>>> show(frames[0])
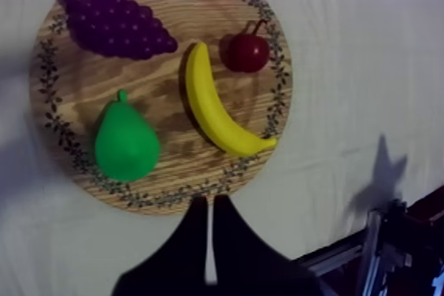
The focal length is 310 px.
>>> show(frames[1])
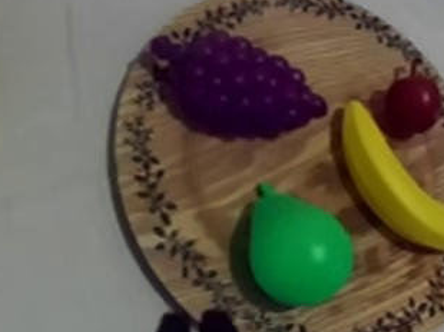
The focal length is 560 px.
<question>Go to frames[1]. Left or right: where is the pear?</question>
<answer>right</answer>
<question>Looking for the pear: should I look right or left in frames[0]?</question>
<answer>left</answer>
